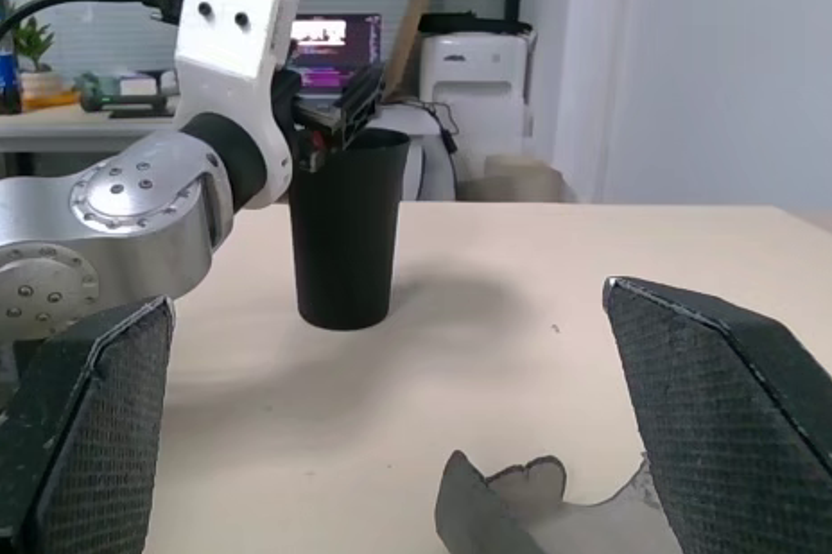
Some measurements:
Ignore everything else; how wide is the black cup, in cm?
6.3cm
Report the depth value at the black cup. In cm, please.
39.7cm
